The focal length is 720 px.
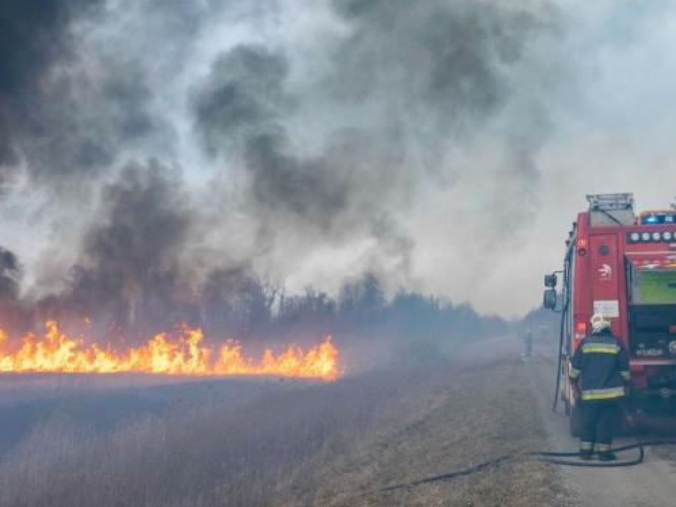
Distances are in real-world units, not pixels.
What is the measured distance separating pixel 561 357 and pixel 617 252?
3.75 meters

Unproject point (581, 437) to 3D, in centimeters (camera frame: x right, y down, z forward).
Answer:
(358, 271, 1103)

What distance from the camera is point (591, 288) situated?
43.6ft

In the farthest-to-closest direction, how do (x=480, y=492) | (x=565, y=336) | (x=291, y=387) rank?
(x=291, y=387) > (x=565, y=336) > (x=480, y=492)

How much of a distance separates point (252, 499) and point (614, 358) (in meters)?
5.77

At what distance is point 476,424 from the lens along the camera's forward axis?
15.1m

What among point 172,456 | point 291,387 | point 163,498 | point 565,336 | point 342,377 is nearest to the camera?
point 163,498

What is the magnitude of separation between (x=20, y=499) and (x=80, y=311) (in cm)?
2922

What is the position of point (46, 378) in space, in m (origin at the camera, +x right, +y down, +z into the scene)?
(-11.14, 4.80, 26.76)

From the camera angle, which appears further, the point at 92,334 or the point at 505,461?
the point at 92,334

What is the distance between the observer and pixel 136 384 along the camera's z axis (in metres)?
28.0

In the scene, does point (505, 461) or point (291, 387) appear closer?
point (505, 461)

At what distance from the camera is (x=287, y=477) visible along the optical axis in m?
11.5

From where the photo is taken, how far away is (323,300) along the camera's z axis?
56532 mm

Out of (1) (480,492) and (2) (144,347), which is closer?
(1) (480,492)

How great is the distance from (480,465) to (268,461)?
4169mm

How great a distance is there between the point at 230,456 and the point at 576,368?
6.32 meters

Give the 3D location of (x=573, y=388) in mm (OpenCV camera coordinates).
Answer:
(3955, 2282, 12608)

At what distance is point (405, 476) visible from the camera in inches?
415

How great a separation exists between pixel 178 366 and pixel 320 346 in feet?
37.5

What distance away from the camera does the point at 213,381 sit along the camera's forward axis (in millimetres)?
29564

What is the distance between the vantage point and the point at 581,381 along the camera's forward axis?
1147 cm

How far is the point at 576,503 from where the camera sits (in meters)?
8.13
